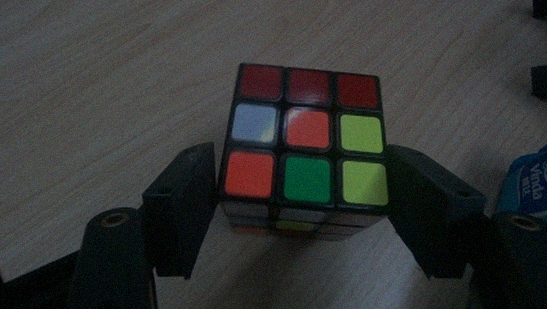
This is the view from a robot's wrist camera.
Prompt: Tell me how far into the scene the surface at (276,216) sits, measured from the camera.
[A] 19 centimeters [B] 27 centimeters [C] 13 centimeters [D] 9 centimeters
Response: D

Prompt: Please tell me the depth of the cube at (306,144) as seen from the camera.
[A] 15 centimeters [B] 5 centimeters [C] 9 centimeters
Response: C

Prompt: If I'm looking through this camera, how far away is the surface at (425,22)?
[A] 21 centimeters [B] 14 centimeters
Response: A

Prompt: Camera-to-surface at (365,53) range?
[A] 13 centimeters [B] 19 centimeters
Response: B

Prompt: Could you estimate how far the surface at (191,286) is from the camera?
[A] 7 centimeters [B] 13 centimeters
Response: B

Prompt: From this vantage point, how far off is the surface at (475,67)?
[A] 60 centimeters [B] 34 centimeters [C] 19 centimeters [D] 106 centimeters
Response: C

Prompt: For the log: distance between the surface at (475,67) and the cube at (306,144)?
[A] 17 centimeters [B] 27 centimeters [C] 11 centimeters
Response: A

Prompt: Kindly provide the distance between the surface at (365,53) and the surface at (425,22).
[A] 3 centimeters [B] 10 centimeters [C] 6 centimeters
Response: C

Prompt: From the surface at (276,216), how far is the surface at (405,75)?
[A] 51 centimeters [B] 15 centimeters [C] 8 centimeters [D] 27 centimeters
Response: B

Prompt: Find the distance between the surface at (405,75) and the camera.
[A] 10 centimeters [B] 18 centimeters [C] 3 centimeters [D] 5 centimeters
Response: B

